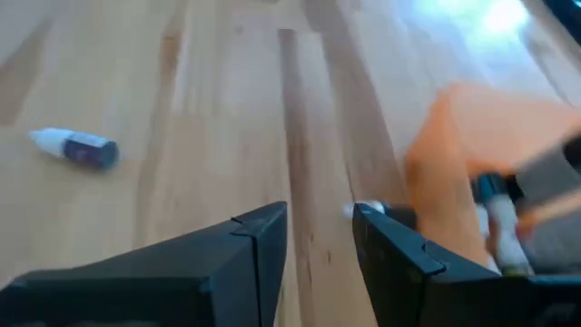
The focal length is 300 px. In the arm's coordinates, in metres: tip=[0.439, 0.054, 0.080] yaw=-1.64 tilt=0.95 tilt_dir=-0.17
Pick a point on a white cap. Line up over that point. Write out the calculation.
White cap: at (49, 137)
Where the gripper would land: (293, 270)
Error right in the image: about -0.152 m
Error up in the image: about 0.065 m
Image right, in the arm's axes = (cos(yaw), sin(yaw)) = (cos(-1.64), sin(-1.64)) = (-0.069, -0.998)
Image up, in the arm's axes = (-sin(yaw), cos(yaw)) = (0.998, -0.069)
Move = error right * image right + error up * image up = -0.152 * (-0.069, -0.998) + 0.065 * (0.998, -0.069) = (0.075, 0.147) m
Goal = tip + move = (0.439, 0.054) + (0.075, 0.147) = (0.514, 0.201) m
Length of the move = sqrt(0.075^2 + 0.147^2) = 0.165 m
Already lined up (within 0.02 m)? 0.165 >= 0.02, so no
